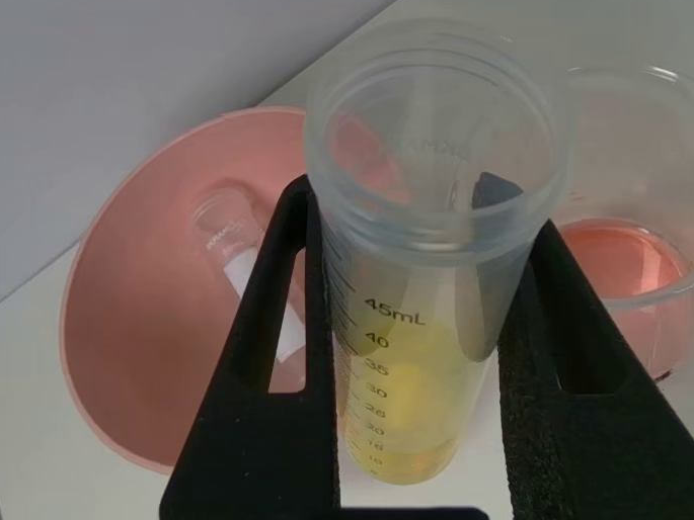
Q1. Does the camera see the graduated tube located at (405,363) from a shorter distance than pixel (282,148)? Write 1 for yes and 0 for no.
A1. 1

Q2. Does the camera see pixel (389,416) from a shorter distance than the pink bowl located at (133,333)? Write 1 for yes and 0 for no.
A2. 1

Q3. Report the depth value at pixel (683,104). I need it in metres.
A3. About 0.30 m.

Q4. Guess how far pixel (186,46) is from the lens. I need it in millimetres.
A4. About 330 mm.

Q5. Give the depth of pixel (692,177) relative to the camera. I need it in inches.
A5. That's 11 in.

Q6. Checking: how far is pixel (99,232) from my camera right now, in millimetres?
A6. The depth is 284 mm.

